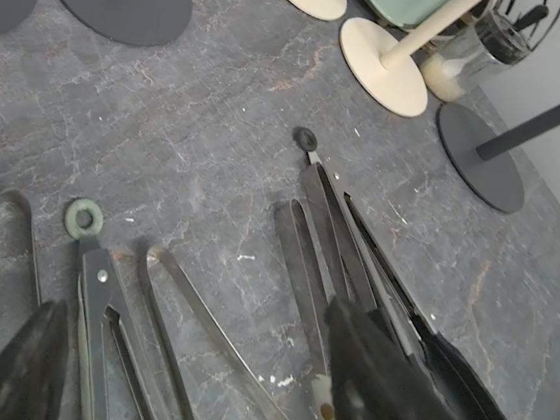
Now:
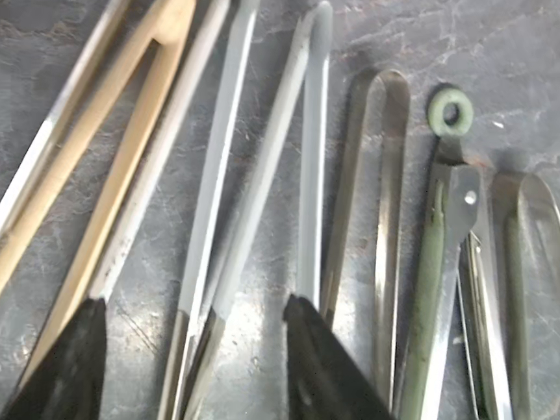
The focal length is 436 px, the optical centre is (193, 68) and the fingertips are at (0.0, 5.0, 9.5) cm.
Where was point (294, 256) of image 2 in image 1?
out of view
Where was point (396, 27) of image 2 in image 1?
[26, 164]
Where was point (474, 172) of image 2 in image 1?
[103, 254]
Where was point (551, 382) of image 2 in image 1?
out of view
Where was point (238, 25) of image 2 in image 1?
out of view
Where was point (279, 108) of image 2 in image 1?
out of view
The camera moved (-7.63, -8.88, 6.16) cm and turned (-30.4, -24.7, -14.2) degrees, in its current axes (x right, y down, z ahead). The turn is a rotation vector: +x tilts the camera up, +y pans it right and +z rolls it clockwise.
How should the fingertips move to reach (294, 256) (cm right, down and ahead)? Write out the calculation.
Same point in image 1: out of view, so can't triangulate
Estimated depth ≈ 20.9 cm
Right of the camera ≈ 4.9 cm
Down from the camera ≈ 8.4 cm
From the fingertips = (right, down, depth) - fingertips = (4.9, 8.4, 20.9) - (0.0, 5.0, 9.5) = (4.9, 3.4, 11.4) cm
Is that point where the fingertips would close? no
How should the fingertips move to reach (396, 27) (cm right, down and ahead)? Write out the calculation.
Same point in image 1: (26, 164)
Lens distortion: small
Without the rotation = (26, 164) rotated by (30.4, 24.7, 14.2) degrees = (233, -94)
Disparity in x = 233 - 396 = -163 px
Pixels from centre = 233 - 193 = 40 px
Depth = (focal length × move right - pixels from centre × move ahead) / disparity = (436 × (-7.63) - 40 × 6.16) / (-163) = (-3326.68 - 246.4) / (-163) = -3573.08 / (-163) = 21.9 cm
Right of the camera = (x - centre x) × depth / focal length = (396 - 193) × 21.9 / 436 = 10.2 cm
Down from the camera = (y - centre y) × depth / focal length = (27 - 68) × 21.9 / 436 = -2.1 cm
From the fingertips = (right, down, depth) - fingertips = (10.2, -2.1, 21.9) - (0.0, 5.0, 9.5) = (10.2, -7.1, 12.4) cm
Is that point where the fingertips would close? no
